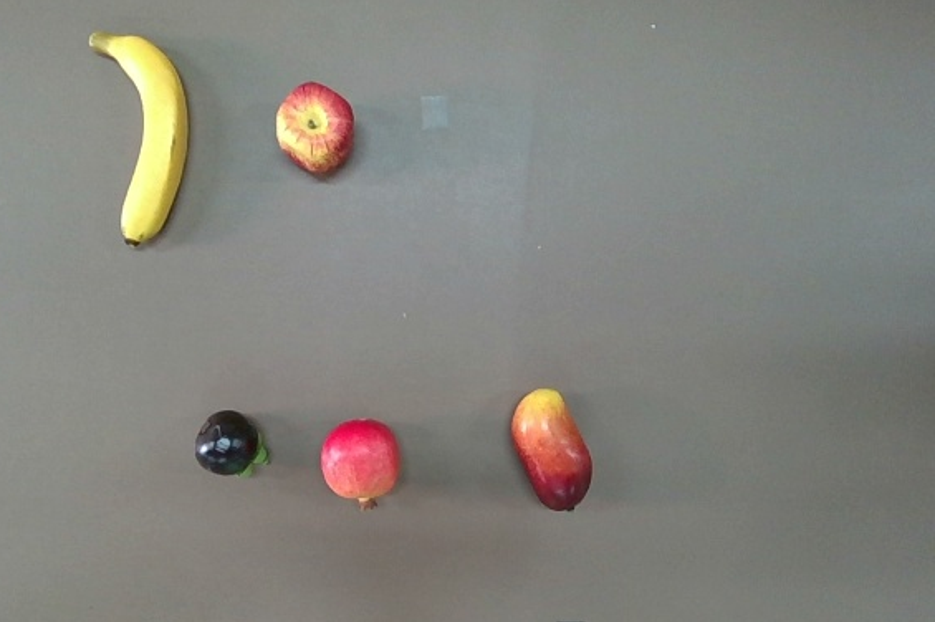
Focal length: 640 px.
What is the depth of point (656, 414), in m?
0.647
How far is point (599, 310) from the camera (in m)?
0.630
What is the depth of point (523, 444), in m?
0.616
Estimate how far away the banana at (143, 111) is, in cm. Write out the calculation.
Physical span ≈ 16.5 cm
Edges: (131, 36), (163, 223)
Span in pixels = √((163 − 131)² + (223 − 36)²) = 190 px
Depth = focal length × physical span ÷ span in pixels = 640 × 16.5 ÷ 190 = 55.6 cm
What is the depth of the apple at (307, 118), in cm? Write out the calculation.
Physical span ≈ 7.1 cm
Edges: (286, 97), (347, 158)
Span in pixels = √((347 − 286)² + (158 − 97)²) = 86 px
Depth = focal length × physical span ÷ span in pixels = 640 × 7.1 ÷ 86 = 52.8 cm
